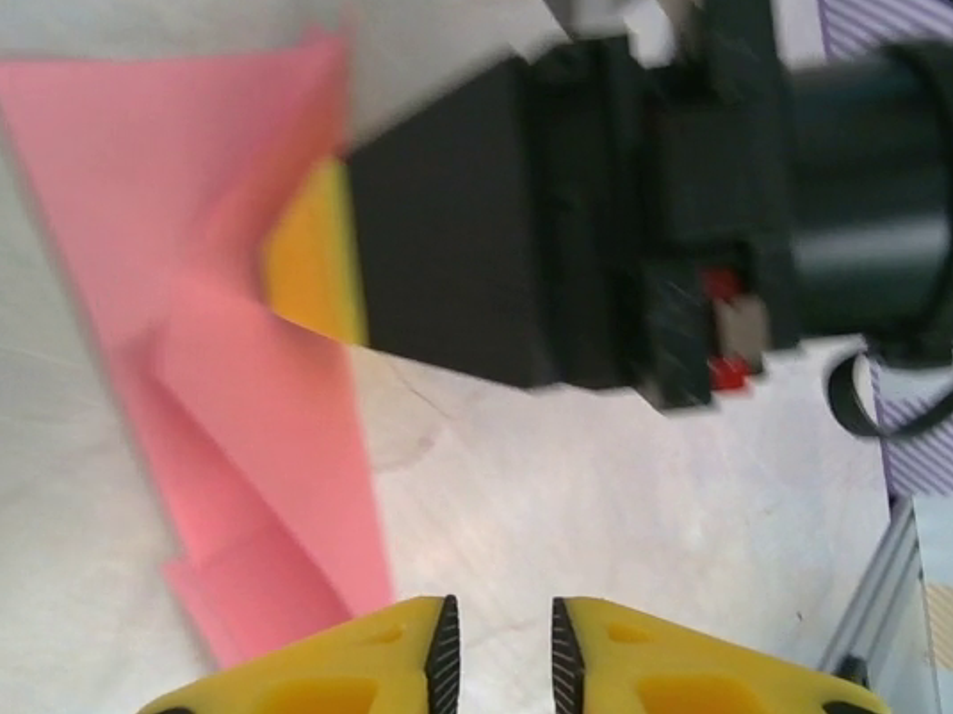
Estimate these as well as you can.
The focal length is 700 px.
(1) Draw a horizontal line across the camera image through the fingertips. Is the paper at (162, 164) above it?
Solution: Yes.
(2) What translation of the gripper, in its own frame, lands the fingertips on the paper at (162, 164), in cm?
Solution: 6.9 centimeters to the left, 4.8 centimeters up and 7.7 centimeters forward.
